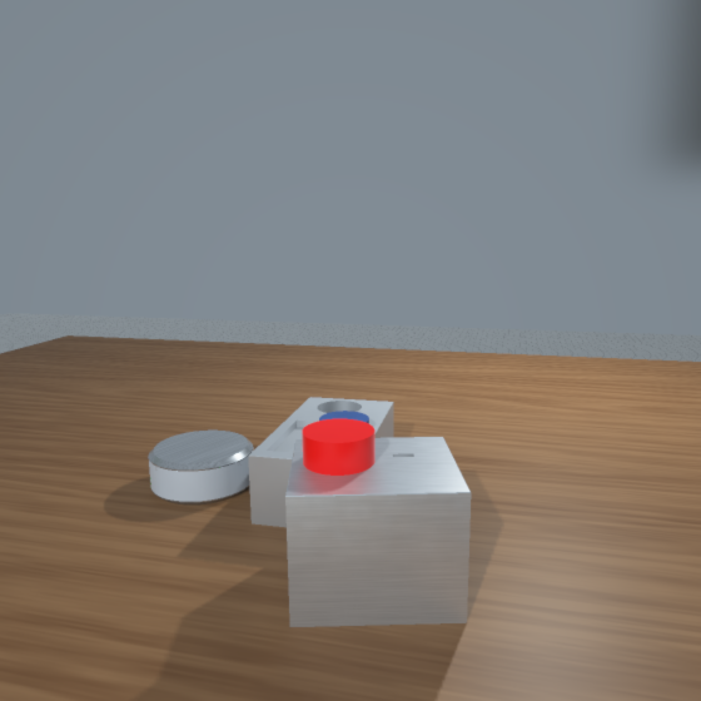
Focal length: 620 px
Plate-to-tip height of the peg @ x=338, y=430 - 2 cm
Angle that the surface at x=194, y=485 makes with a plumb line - 0 degrees
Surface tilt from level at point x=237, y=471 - 90 degrees
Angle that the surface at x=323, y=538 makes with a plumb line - 0 degrees
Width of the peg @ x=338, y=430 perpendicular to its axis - 4 cm
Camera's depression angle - 12 degrees
